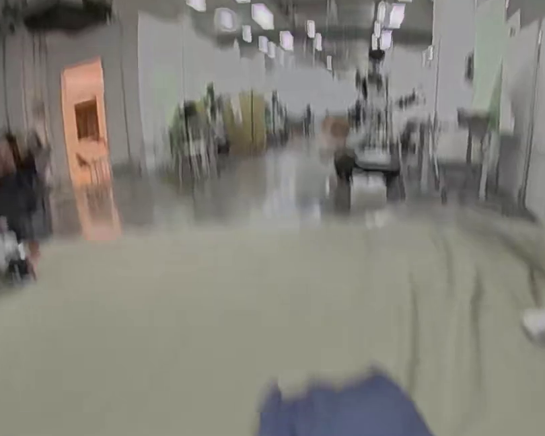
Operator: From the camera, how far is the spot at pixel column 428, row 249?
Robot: The z-distance from the camera to the spot at pixel column 428, row 249 is 80 cm.
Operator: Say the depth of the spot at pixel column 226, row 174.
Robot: Relative to the camera, the spot at pixel column 226, row 174 sits at a depth of 566 cm.
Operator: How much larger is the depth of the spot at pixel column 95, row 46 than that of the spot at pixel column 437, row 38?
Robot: From the camera, the spot at pixel column 95, row 46 is more distant than the spot at pixel column 437, row 38 by 159 cm.
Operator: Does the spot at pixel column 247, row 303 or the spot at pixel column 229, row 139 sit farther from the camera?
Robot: Between the spot at pixel column 247, row 303 and the spot at pixel column 229, row 139, the more distant from the lens is the spot at pixel column 229, row 139.
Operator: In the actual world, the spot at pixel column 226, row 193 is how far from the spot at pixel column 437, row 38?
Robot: A straight line from the spot at pixel column 226, row 193 to the spot at pixel column 437, row 38 would be 370 cm long.
